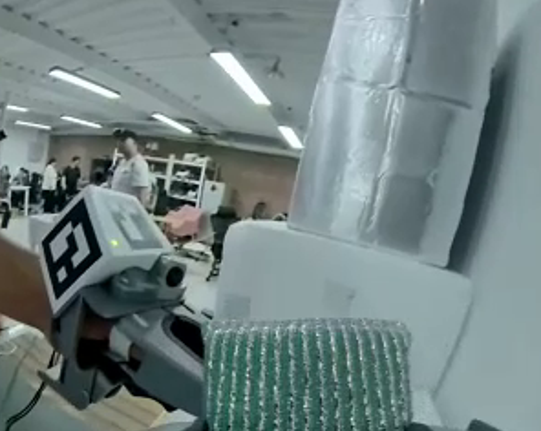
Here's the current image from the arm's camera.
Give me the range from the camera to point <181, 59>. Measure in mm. 3214 millimeters
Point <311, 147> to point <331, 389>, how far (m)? 0.563 meters
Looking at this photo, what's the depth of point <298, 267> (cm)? 52.5 centimeters
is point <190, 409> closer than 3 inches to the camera Nope
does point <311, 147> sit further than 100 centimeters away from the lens Nope
